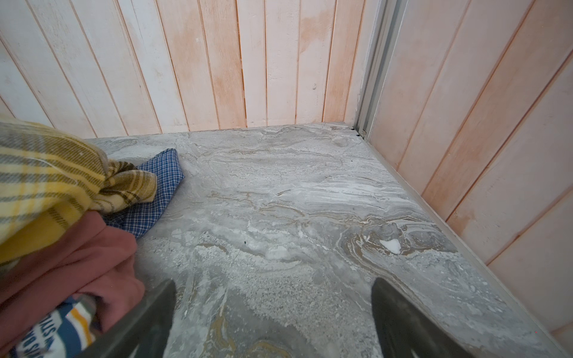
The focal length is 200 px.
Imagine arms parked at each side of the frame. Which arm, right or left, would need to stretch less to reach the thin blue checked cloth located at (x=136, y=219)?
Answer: Left
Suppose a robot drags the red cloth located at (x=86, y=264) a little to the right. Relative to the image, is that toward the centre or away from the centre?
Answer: Toward the centre
